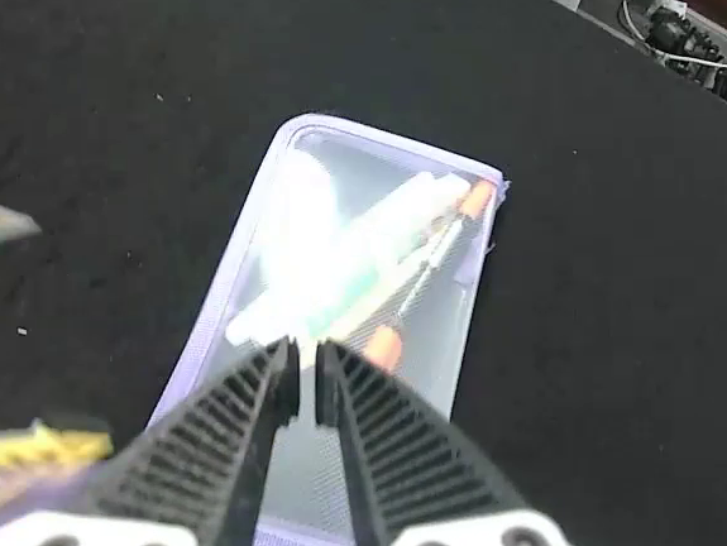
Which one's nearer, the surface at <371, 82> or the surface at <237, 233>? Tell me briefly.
The surface at <237, 233> is in front.
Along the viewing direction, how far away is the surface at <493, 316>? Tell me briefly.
The depth is 29.6 centimetres.
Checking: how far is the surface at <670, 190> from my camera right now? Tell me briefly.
Somewhere near 33.9 centimetres.
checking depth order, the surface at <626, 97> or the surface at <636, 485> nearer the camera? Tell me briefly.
The surface at <636, 485> is closer to the camera.
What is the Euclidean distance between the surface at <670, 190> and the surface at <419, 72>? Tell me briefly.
I'd say 16.1 centimetres.
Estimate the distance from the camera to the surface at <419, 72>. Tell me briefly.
About 34.7 centimetres from the camera.
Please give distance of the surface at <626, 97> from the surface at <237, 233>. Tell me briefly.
I get 25.2 centimetres.
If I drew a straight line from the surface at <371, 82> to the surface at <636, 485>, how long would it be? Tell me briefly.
~25.3 centimetres
